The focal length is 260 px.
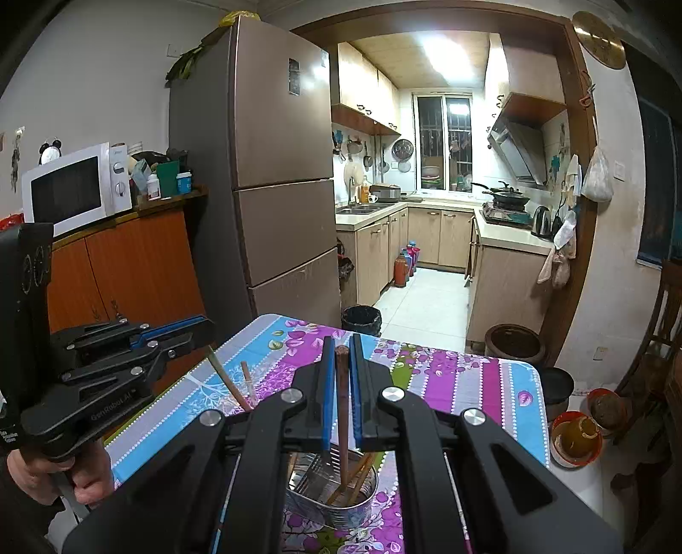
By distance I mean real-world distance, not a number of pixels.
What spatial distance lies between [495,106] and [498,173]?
1399 mm

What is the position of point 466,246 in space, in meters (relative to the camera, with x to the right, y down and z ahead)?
(1.408, -0.400, 2.714)

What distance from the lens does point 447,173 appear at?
3.02 m

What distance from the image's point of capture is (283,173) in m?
0.91

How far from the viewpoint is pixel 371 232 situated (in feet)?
6.33

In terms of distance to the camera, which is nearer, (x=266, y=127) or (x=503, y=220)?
(x=266, y=127)

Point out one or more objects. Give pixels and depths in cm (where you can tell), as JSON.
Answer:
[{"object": "fork", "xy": [313, 468]}, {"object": "orange cabinet", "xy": [127, 264], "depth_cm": 66.0}]

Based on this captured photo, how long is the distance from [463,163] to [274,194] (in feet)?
9.68

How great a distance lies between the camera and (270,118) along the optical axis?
2.575 ft

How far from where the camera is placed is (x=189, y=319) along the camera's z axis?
0.507 feet

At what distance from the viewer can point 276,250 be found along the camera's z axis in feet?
3.16

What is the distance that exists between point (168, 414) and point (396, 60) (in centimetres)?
297.1

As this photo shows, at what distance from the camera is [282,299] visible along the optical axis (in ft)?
3.40

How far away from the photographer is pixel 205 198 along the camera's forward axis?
34.93 inches

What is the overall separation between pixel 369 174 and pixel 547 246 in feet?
7.66

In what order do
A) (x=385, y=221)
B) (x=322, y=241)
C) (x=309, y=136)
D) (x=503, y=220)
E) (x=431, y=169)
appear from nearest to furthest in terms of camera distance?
(x=309, y=136) < (x=322, y=241) < (x=503, y=220) < (x=385, y=221) < (x=431, y=169)

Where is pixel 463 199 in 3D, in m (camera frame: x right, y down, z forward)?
(1.511, -1.038, 2.911)

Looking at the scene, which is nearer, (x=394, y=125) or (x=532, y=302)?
(x=532, y=302)
